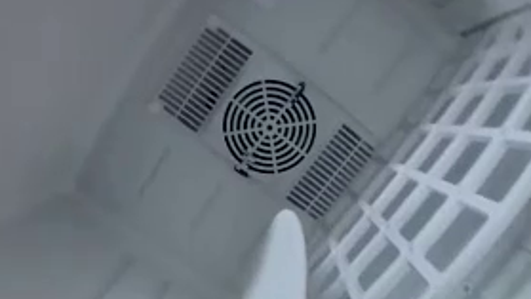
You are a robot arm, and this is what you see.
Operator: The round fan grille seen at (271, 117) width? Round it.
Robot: ~8 centimeters.
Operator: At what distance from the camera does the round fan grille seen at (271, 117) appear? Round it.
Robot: ~24 centimeters.
